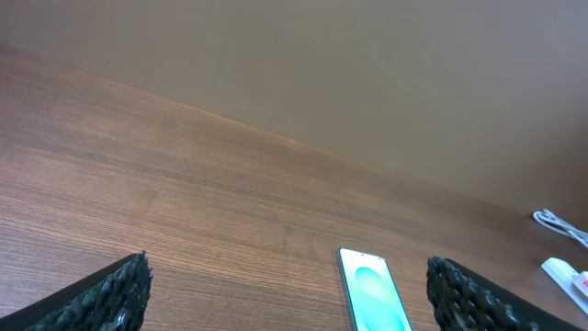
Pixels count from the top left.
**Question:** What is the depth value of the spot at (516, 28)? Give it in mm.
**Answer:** 554

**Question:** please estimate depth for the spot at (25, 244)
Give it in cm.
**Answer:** 24.8

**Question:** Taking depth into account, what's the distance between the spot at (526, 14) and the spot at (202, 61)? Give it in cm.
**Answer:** 60.4

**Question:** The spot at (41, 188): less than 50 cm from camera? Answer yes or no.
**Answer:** Yes

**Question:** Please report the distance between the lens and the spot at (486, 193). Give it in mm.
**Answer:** 747

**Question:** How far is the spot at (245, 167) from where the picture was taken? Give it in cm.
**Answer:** 47.8

